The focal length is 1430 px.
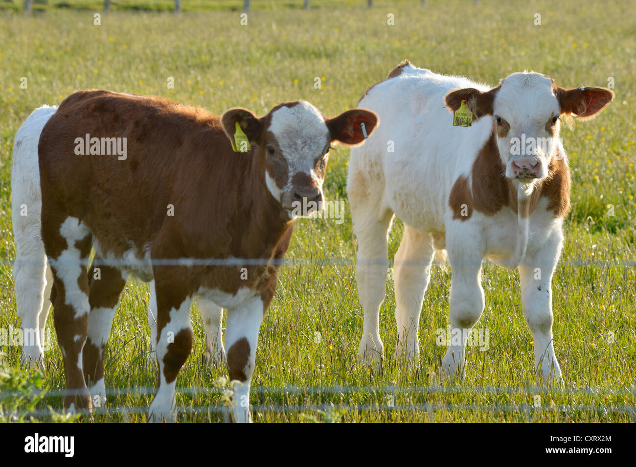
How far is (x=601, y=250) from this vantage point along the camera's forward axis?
1363cm

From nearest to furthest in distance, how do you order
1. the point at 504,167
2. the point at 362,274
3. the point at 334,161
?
the point at 504,167
the point at 362,274
the point at 334,161

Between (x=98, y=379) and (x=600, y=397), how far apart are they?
128 inches

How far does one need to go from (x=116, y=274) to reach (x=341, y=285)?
3537 mm

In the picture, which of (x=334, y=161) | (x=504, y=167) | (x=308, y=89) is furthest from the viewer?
(x=308, y=89)

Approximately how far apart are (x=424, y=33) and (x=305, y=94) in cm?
1483

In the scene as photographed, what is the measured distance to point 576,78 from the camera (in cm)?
2962

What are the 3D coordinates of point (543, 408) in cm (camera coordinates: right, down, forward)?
(131, 102, 829)

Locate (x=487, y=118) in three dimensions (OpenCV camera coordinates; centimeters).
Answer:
(115, -79, 973)

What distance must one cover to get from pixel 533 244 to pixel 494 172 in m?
0.59

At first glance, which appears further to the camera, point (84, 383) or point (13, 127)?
point (13, 127)

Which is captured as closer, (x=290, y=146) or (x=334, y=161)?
(x=290, y=146)

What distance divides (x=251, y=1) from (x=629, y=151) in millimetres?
58040

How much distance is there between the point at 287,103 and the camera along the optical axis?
7957mm

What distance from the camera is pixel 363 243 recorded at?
39.3ft

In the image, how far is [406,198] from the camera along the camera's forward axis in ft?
35.7

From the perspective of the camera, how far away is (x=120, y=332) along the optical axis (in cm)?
1091

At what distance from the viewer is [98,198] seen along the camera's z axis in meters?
9.01

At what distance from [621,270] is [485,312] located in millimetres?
1877

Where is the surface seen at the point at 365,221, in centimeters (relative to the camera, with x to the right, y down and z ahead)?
(40, -10, 1195)

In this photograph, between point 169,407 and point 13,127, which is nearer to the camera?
point 169,407

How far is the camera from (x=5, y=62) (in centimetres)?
3106

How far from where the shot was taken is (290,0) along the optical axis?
77.7 m
